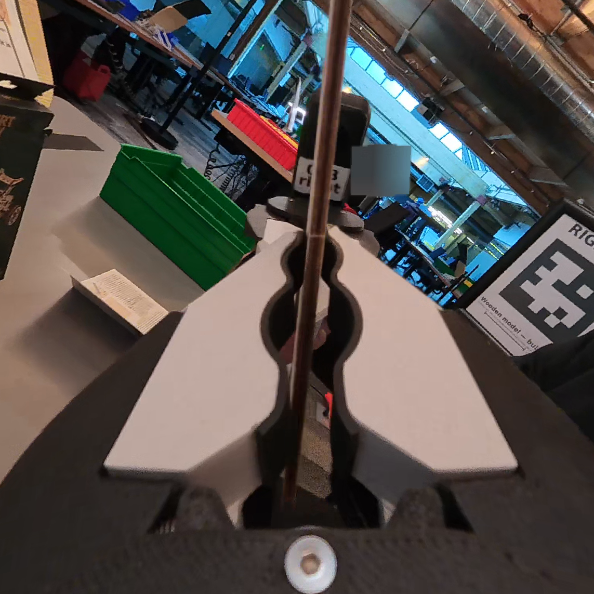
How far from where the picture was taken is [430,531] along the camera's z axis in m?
0.054

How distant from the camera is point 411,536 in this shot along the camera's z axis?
2.09 inches

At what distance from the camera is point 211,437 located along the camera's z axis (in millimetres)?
70

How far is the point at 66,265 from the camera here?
0.538 metres

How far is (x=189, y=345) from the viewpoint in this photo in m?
0.087

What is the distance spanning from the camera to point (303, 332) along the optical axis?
127mm

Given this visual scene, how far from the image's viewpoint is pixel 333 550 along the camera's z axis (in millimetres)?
52

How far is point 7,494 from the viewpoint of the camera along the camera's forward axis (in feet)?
0.209

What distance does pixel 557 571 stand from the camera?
5.3cm
